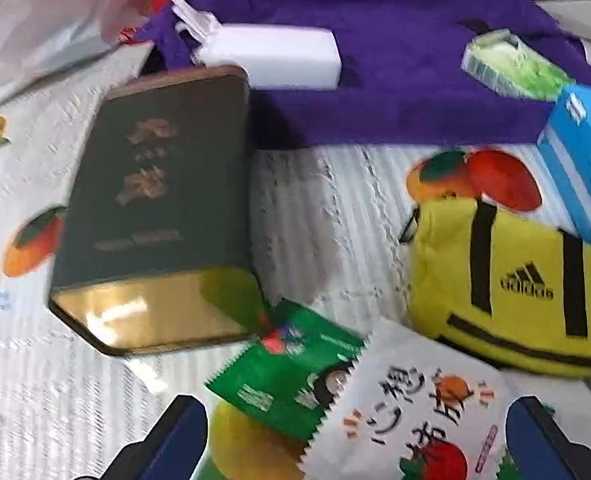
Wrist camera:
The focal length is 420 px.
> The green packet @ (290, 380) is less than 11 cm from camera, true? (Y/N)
N
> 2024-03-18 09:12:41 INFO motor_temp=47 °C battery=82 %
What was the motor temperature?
The motor temperature was 47 °C.
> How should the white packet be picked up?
Pinch it gently so that the contents aren't crushed.
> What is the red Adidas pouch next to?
The Adidas pouch is yellow and black, and it's next to the white packet.
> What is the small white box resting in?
The purple tray
